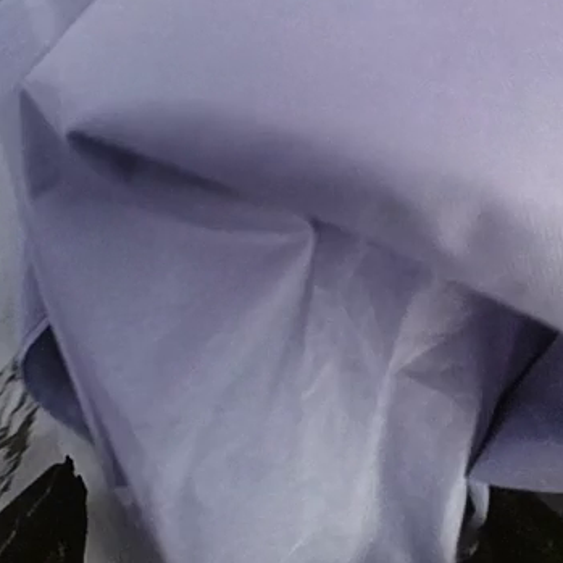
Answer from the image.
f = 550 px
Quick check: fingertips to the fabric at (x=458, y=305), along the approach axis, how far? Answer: 1.1 cm
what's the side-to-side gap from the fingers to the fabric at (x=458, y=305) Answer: 3.2 cm right
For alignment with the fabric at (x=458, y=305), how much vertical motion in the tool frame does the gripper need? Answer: 3.6 cm up
